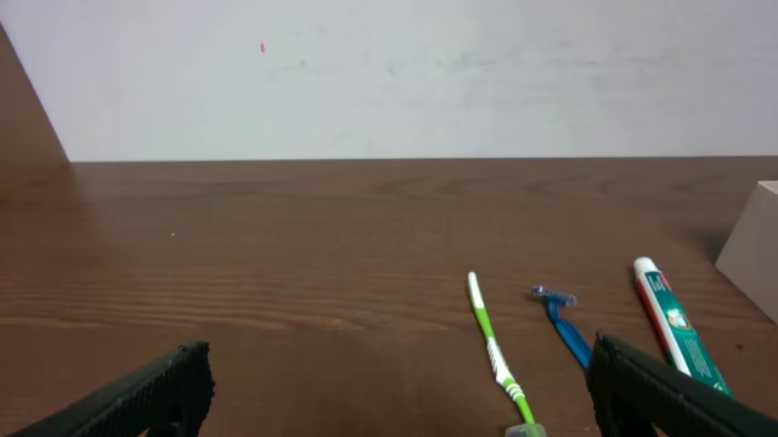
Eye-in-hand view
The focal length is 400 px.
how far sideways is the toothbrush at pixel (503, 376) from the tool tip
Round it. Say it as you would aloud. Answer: Right three inches
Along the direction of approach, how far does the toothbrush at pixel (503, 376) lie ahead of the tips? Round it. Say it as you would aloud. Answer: Five inches
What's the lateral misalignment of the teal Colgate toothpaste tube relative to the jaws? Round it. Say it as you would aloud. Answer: Right eight inches
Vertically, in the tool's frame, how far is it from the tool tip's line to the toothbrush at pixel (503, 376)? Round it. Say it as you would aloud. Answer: Down six inches
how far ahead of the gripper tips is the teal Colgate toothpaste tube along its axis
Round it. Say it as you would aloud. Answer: Six inches
